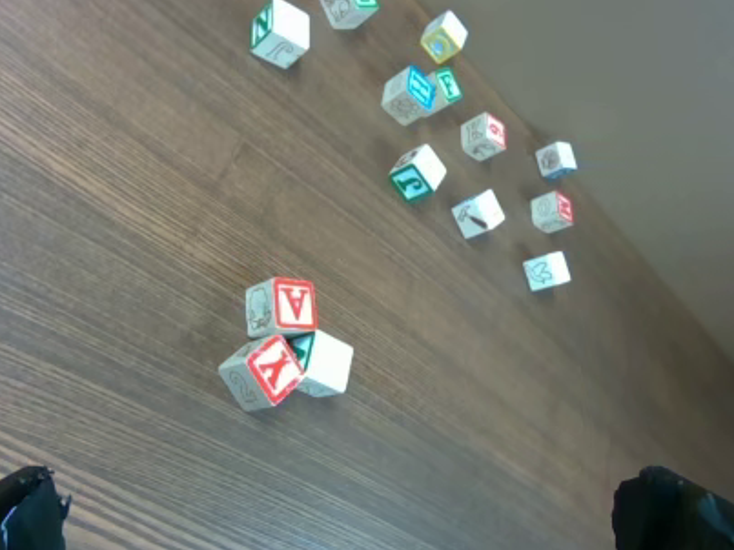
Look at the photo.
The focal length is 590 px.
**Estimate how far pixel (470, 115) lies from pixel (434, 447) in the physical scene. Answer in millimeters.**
approximately 325 mm

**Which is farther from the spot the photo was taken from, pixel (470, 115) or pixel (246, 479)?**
pixel (470, 115)

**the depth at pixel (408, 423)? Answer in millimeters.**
approximately 417 mm

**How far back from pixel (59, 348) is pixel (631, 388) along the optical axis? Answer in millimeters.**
approximately 394 mm

